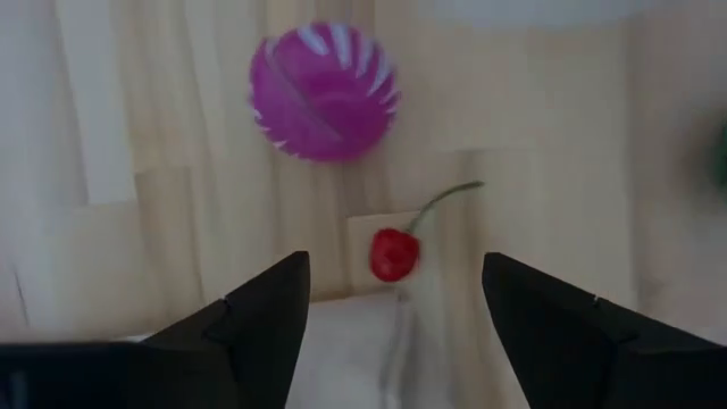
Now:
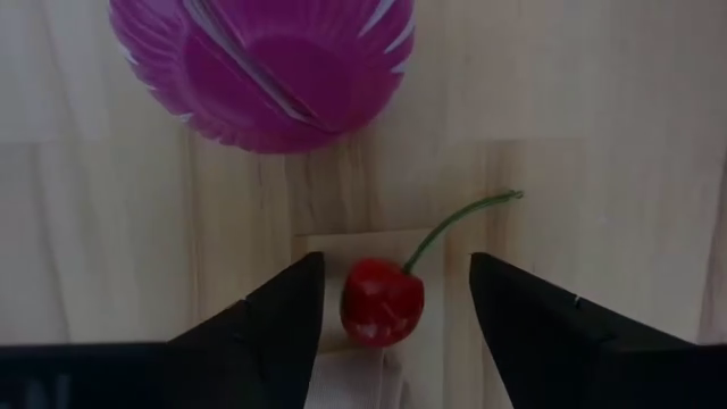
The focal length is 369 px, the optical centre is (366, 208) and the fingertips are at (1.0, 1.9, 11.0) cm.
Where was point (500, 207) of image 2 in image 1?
[472, 194]
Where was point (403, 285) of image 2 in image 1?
[407, 242]
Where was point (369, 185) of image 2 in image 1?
[384, 183]
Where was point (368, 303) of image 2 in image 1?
[386, 252]
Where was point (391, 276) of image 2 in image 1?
[399, 237]
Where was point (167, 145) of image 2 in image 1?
[262, 162]
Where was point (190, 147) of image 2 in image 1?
[275, 162]
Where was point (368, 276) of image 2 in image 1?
[385, 238]
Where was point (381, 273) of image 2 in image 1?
[393, 236]
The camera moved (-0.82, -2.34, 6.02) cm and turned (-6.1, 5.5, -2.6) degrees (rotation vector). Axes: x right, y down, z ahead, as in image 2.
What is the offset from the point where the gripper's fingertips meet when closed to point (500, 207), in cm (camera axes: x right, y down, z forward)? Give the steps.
Same point in image 1: (472, 194)
Lens distortion: small
With the camera's turn undone = (472, 194) rotated by (6.1, -5.5, 2.6) degrees = (437, 159)
Shift in x = 437 − 500 = -63 px
Pixels from centre = 437 − 366 = 71 px
Depth = (focal length × move right − pixels from centre × move ahead) / shift = (369 × (-0.82) − 71 × 6.02) / (-63) = (-302.58 − 427.42) / (-63) = -730 / (-63) = 11.6 cm
Right of the camera = (x − centre x) × depth / focal length = (500 − 366) × 11.6 / 369 = 4.2 cm
Down from the camera = (y − centre y) × depth / focal length = (207 − 208) × 11.6 / 369 = 0.0 cm
From the fingertips = (right, down, depth) − fingertips = (4.2, 0.0, 11.6) − (1.0, 1.9, 11.0) = (3.2, -1.9, 0.6) cm
If I closed now, would that point be between the fingertips? maybe
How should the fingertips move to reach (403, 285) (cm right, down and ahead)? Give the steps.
Same point in image 1: (407, 242)
Lens distortion: small
With the camera's turn undone = (407, 242) rotated by (6.1, -5.5, 2.6) degrees = (371, 204)
Shift in y = 204 − 285 = -81 px
Pixels from centre = 204 − 208 = -4 px
Depth = (focal length × move down − pixels from centre × move ahead) / shift = (369 × (-2.34) − (-4) × 6.02) / (-81) = (-863.46 − (-24.08)) / (-81) = -839.38 / (-81) = 10.4 cm
Right of the camera = (x − centre x) × depth / focal length = (403 − 366) × 10.4 / 369 = 1.0 cm
Down from the camera = (y − centre y) × depth / focal length = (285 − 208) × 10.4 / 369 = 2.2 cm
From the fingertips = (right, down, depth) − fingertips = (1.0, 2.2, 10.4) − (1.0, 1.9, 11.0) = (0.0, 0.3, -0.6) cm
If I closed now, would that point be between the fingertips? yes
